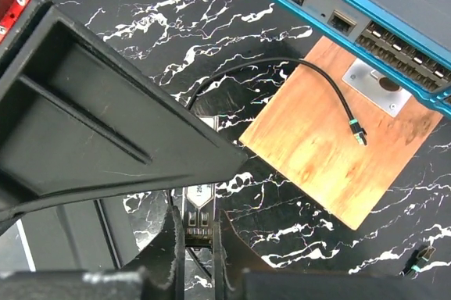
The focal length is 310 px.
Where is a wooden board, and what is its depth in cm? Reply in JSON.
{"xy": [300, 133], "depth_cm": 46.5}
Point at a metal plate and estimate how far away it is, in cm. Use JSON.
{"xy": [361, 77], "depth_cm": 46.5}
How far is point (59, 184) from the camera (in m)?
0.110
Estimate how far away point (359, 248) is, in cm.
46.2
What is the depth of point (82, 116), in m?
0.104
